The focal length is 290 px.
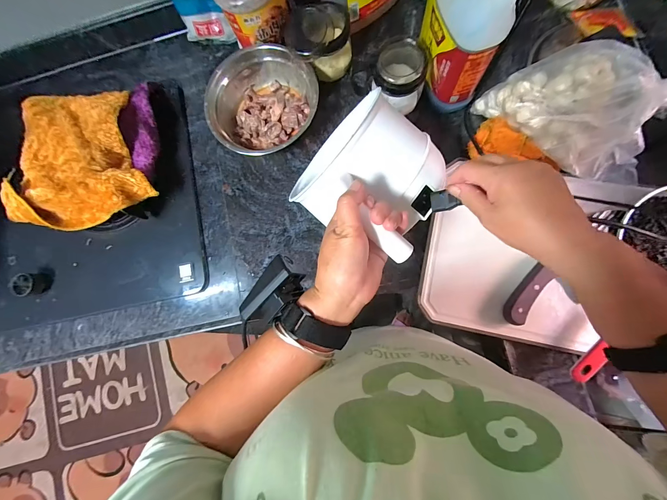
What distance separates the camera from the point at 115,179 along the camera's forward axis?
442 millimetres

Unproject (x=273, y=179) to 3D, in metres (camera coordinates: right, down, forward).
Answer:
(-0.105, -0.123, 0.511)

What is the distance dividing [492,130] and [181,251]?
21.40 inches

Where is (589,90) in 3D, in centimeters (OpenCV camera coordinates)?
(32.0, -20.0, 36.6)

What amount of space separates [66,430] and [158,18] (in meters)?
1.65

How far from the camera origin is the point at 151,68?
54.9cm

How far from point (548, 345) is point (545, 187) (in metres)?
0.29

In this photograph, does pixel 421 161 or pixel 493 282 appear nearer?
pixel 421 161

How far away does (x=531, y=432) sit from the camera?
0.634 ft

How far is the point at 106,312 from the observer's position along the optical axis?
20.02 inches

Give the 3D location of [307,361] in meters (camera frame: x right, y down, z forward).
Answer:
(-0.023, 0.099, 0.261)

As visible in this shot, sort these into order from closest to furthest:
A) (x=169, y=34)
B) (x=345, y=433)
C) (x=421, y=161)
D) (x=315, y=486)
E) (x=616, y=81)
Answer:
(x=315, y=486) → (x=345, y=433) → (x=421, y=161) → (x=616, y=81) → (x=169, y=34)

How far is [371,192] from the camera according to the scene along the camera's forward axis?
318mm

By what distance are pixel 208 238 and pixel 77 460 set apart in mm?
1534

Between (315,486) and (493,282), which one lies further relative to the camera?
(493,282)

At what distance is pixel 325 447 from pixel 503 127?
480mm

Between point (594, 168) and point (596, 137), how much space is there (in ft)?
0.14

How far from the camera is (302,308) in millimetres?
259

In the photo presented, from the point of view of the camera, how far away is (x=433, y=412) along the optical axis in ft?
0.70

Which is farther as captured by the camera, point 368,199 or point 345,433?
point 368,199

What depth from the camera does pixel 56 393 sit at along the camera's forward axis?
4.415ft

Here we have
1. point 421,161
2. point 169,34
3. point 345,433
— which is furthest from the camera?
point 169,34

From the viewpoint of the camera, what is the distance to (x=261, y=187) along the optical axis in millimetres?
511
